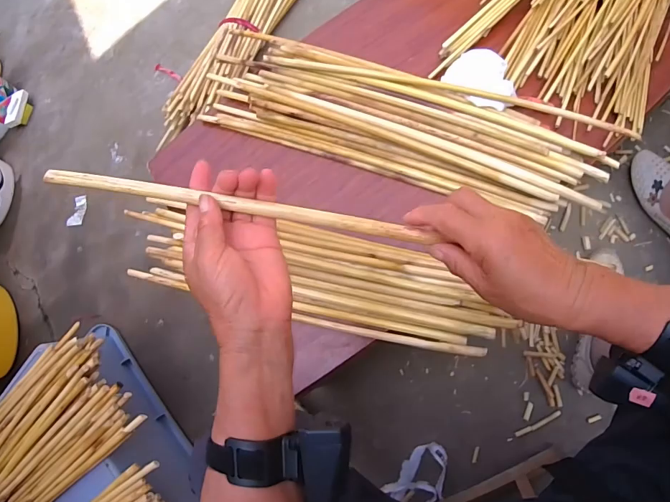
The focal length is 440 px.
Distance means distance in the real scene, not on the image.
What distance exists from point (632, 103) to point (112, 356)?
1067 millimetres

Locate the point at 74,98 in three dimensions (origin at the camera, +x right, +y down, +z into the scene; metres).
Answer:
(-0.750, -0.431, 1.056)

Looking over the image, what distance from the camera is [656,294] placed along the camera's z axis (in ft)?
0.841

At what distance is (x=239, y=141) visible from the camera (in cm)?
66.1

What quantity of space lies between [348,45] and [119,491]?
82.1cm

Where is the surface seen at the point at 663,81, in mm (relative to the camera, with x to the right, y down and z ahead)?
(516, -258, 511)

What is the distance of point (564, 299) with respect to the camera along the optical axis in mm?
266

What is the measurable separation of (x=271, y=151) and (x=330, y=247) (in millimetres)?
182

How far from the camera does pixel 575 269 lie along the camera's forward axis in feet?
0.896

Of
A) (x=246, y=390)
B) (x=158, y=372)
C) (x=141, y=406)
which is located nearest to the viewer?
(x=246, y=390)

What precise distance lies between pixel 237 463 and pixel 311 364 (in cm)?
29.0

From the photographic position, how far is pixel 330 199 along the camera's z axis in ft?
1.993

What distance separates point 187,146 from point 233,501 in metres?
0.563

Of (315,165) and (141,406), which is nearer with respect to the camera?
(315,165)

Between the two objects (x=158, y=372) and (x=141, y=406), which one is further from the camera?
(x=158, y=372)

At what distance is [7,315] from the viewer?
926mm

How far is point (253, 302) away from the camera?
297 millimetres

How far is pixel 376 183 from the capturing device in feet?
1.940

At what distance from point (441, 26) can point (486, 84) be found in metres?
0.144

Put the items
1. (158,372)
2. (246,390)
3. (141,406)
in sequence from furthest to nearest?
(158,372) → (141,406) → (246,390)

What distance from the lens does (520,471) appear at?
24.50 inches

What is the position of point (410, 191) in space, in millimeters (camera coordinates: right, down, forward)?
(100, -78, 577)
